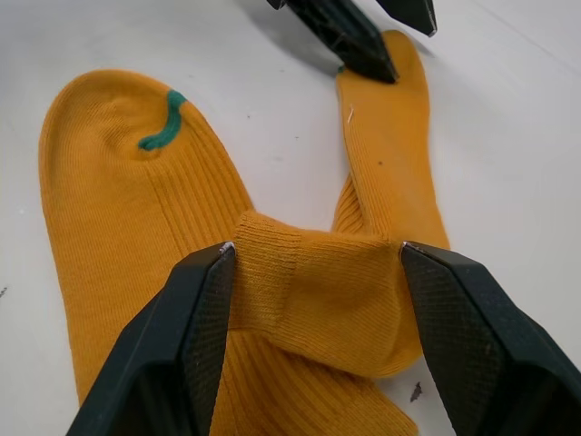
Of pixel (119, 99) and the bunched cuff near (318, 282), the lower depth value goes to the bunched cuff near (318, 282).
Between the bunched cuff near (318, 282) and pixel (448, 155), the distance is 12.0 cm.
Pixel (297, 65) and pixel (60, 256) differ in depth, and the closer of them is pixel (60, 256).
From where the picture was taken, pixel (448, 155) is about 18.0 cm away.
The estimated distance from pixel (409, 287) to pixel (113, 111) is 15.9 cm.
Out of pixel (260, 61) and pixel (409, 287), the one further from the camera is pixel (260, 61).
